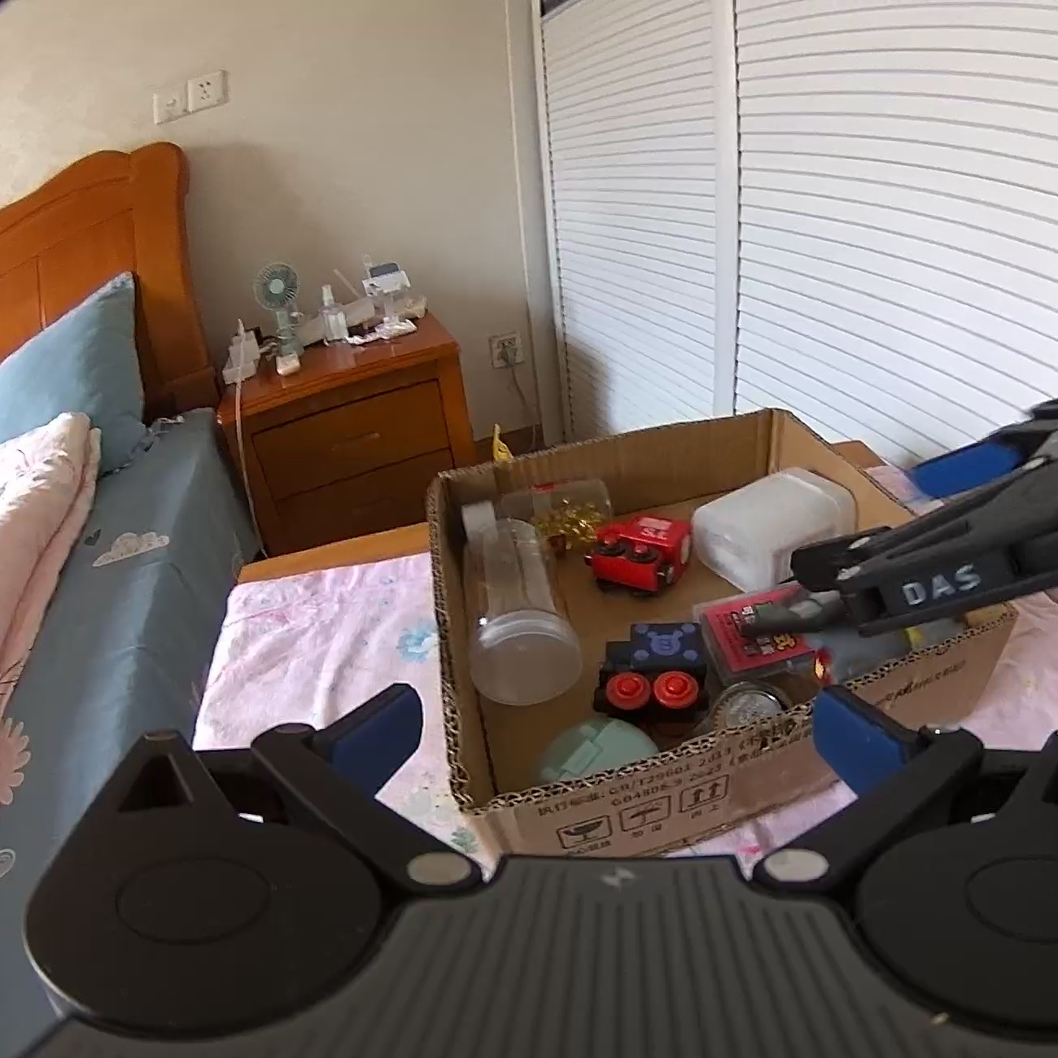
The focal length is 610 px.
Can you estimate how wide the toy at (644, 553) actually is? Reply in plain English. -> About 60 millimetres across.
Please report the distance between the lens and the cardboard box. Reply in plain English. -> The camera is 215 millimetres from the cardboard box.
nearer the camera? the pink floral cloth at (305, 648) or the blue sheet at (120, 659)
Reply in plain English. -> The pink floral cloth sits closer.
How far apart are the toy at (644, 553) and the cardboard box at (680, 795) in real space, point to point? Reply in plain English. -> Somewhere around 160 millimetres.
The toy at (644, 553) — depth? Reply in plain English. -> The camera is 347 millimetres from the toy at (644, 553).
